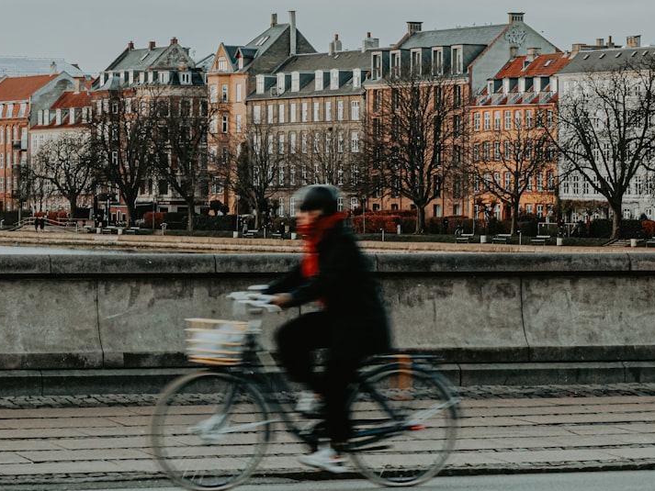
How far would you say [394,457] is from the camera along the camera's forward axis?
387 inches

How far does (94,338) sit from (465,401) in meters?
2.79

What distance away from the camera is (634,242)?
3086 inches

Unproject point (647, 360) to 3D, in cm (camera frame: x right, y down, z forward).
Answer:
(254, 91, 1396)

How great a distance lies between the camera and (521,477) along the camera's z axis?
31.2 ft

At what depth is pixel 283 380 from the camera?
9827 mm

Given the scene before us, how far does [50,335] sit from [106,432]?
2.13 metres

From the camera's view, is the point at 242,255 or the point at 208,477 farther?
the point at 242,255

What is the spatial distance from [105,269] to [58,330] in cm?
58

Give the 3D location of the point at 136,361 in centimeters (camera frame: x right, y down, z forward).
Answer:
(-142, 86, 1302)

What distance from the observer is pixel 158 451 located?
891 cm

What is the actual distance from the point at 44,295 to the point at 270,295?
4322 millimetres

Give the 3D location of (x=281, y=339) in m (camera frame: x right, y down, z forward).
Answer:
(-0.24, 0.49, 9.08)

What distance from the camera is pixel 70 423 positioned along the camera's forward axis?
11.3 metres

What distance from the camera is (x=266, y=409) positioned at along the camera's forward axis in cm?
903

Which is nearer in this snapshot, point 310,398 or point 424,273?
point 310,398

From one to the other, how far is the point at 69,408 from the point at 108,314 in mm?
1169

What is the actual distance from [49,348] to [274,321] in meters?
1.74

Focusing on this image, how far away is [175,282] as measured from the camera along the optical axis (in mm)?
13263

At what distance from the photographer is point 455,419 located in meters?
9.29

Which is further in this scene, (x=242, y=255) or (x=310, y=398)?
(x=242, y=255)
